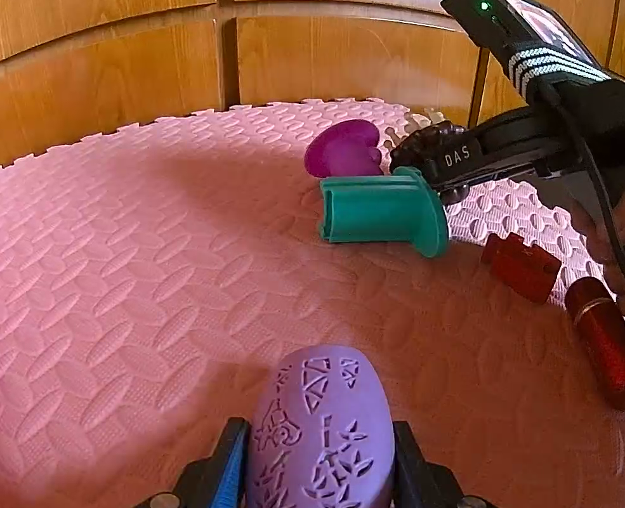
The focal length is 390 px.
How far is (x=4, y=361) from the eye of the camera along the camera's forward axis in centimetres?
13.8

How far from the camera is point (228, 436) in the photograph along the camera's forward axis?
3.70 inches

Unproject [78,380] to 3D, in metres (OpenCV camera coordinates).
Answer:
(-0.097, 0.048, 0.134)

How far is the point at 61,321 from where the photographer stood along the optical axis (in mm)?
161

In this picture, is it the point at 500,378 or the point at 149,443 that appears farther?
the point at 500,378

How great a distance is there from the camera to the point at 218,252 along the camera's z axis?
0.208m

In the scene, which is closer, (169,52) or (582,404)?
(582,404)

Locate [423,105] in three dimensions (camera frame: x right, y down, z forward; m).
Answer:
(0.164, -0.231, 0.550)

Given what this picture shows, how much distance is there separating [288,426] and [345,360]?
2.6 cm

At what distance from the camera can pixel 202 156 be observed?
0.320 metres

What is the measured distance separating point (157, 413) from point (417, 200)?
158 millimetres

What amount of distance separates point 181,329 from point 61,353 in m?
0.059

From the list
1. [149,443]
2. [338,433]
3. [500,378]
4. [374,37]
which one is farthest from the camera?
[374,37]

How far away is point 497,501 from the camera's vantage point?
9.9 cm

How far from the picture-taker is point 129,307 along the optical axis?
0.559 ft

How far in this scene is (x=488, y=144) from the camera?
156 mm

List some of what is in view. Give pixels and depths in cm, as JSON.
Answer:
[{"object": "red glittery cylinder", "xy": [609, 342], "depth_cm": 13.4}, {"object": "red block", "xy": [523, 266], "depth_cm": 18.6}, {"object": "pink foam mat", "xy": [117, 278], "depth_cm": 18.8}, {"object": "wooden panelled wall", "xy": [78, 58], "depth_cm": 34.8}]

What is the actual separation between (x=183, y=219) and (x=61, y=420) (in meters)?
0.145
